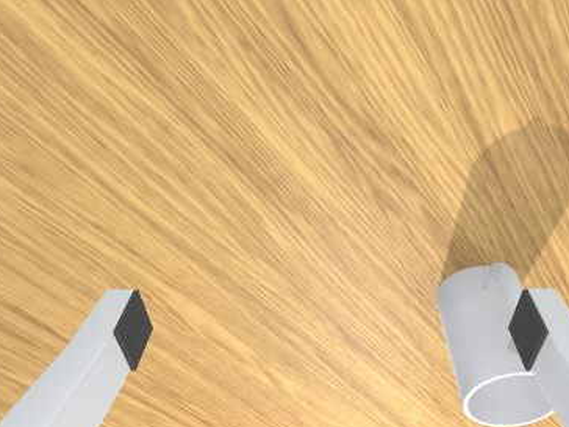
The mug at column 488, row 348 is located 198mm from the end effector's fingertips.
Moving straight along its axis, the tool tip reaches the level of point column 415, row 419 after 160mm.
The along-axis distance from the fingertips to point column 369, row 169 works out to 165mm.
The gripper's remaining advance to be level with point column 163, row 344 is 164mm.
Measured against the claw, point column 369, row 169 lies right.
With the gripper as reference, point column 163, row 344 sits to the left.
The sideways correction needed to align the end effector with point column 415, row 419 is 95mm right.
